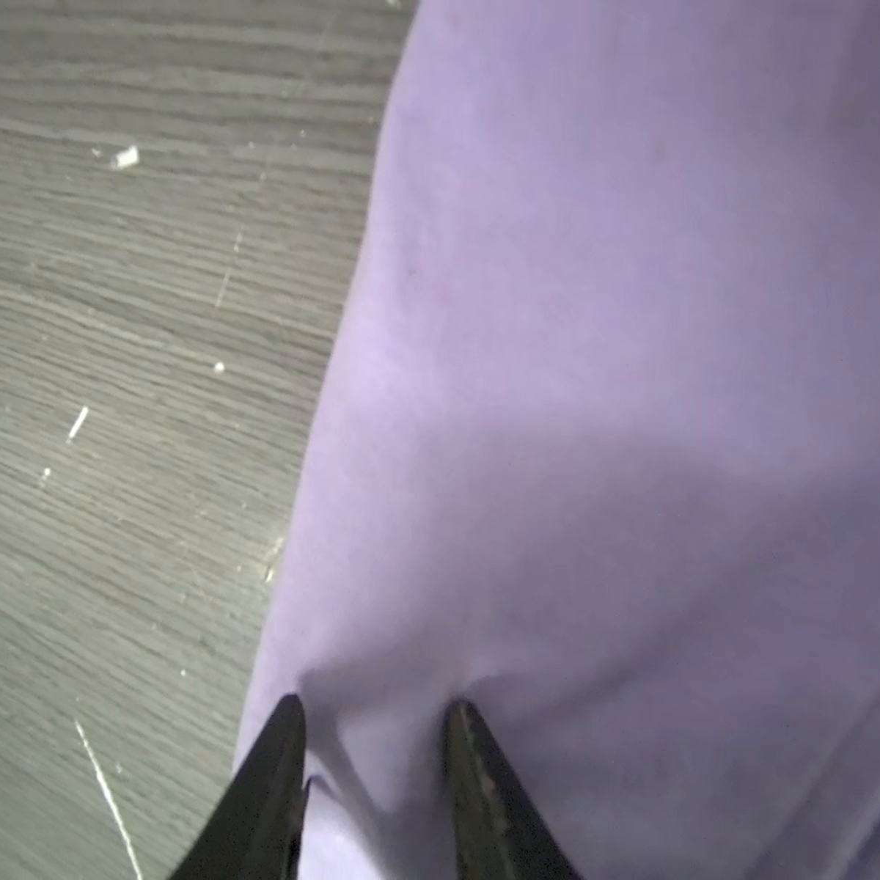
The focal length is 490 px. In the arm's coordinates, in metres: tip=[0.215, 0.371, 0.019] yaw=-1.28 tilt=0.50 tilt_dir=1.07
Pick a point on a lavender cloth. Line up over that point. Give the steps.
Lavender cloth: pixel (713, 429)
Spot straight below the gripper: (373, 725)
Gap right in the picture ≈ 0.054 m
Gap up in the picture ≈ 0.055 m
Picture right, in the arm's axes = (cos(yaw), sin(yaw)) = (cos(-1.28), sin(-1.28)) = (0.287, -0.958)
Picture up, in the arm's axes = (-sin(yaw), cos(yaw)) = (0.958, 0.287)
Move = gap right × picture right + gap up × picture up = 0.054 × (0.287, -0.958) + 0.055 × (0.958, 0.287) = (0.068, -0.036) m
Goal = tip + move = (0.215, 0.371) + (0.068, -0.036) = (0.283, 0.335) m
Distance to move = √(0.068² + (-0.036)²) = 0.077 m
Lined up before the move (within 0.02 m)? 0.077 ≥ 0.02, so no
